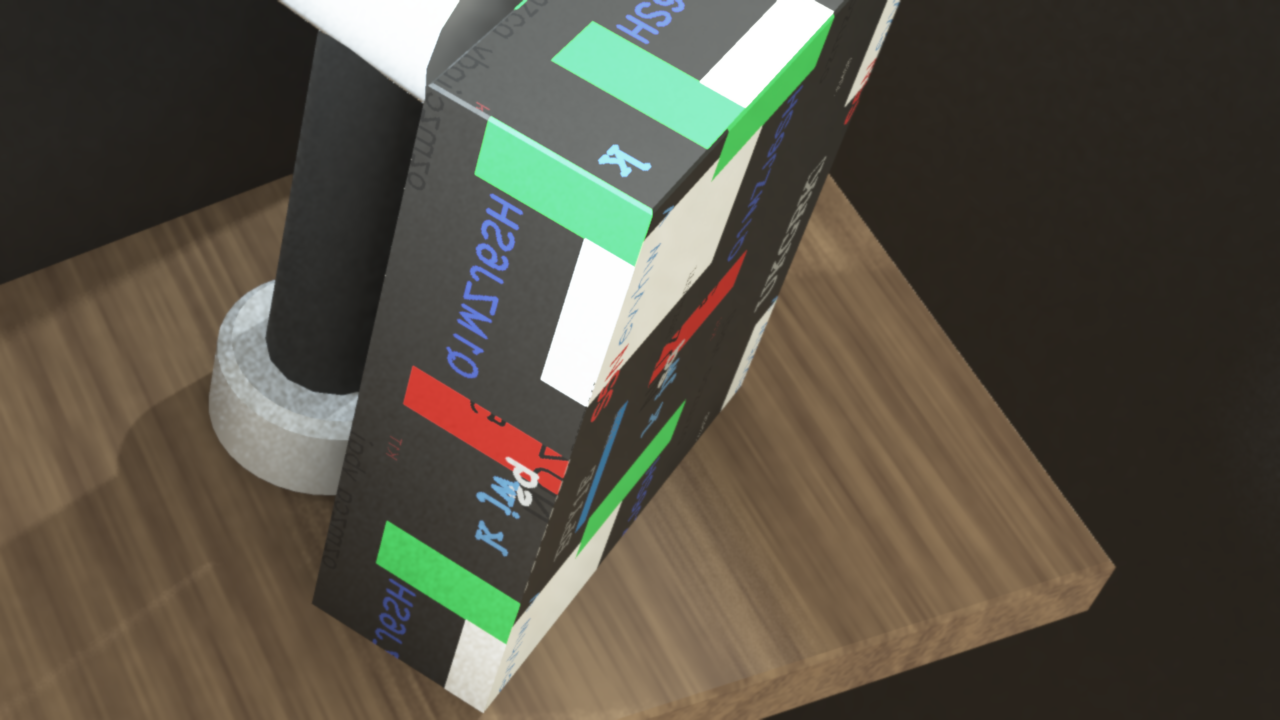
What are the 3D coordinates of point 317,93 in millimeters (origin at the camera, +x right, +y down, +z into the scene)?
(-87, -72, 604)

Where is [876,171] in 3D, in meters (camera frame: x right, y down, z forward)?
(0.149, -0.118, 1.403)

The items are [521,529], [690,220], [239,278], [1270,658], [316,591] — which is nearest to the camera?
[690,220]

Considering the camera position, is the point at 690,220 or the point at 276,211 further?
the point at 276,211

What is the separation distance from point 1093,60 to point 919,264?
21.6cm

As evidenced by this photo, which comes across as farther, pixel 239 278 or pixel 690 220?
pixel 239 278

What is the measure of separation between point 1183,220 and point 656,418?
594 mm

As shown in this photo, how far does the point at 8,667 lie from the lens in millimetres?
631

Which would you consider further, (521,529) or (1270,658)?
(1270,658)

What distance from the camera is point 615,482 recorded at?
651 mm

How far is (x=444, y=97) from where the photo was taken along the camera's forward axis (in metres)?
0.52

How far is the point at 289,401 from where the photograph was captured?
0.67 meters

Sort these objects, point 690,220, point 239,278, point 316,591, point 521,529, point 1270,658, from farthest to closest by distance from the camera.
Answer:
point 1270,658 > point 239,278 > point 316,591 > point 521,529 > point 690,220

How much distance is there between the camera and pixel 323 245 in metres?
0.64

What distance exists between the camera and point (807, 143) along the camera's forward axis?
637mm

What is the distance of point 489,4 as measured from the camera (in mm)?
570

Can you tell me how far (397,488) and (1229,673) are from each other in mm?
725

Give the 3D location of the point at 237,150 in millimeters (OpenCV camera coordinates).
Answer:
(-136, -71, 757)

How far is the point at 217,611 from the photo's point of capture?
66.0 cm

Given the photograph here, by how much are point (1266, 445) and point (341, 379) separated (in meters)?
0.63

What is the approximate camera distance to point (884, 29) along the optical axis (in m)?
0.65

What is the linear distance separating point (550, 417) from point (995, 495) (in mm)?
249

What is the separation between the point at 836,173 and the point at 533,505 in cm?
88.0
